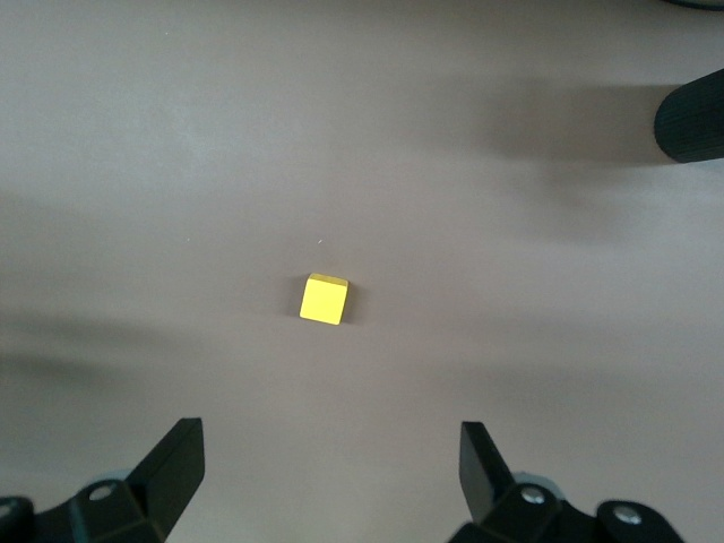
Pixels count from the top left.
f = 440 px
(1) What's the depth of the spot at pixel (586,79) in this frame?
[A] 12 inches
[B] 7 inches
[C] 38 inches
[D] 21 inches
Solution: D
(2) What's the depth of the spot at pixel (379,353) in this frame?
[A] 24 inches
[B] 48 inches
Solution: A
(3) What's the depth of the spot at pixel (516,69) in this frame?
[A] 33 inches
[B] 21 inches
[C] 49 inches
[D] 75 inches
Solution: B
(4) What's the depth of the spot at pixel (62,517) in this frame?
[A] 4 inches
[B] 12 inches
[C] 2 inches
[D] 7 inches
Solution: A
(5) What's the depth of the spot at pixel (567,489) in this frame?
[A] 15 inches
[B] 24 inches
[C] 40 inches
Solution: B
